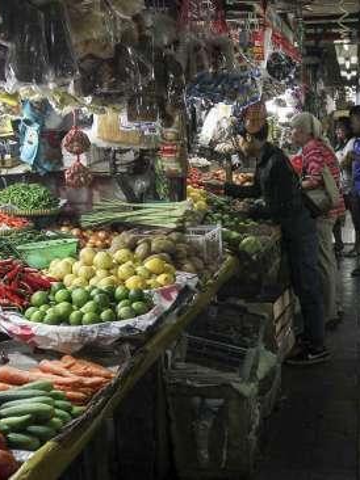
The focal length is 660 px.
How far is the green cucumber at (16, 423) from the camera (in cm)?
205.4
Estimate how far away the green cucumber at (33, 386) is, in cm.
235.9
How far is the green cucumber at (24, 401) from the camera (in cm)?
220.7
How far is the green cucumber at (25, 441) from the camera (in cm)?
199.5
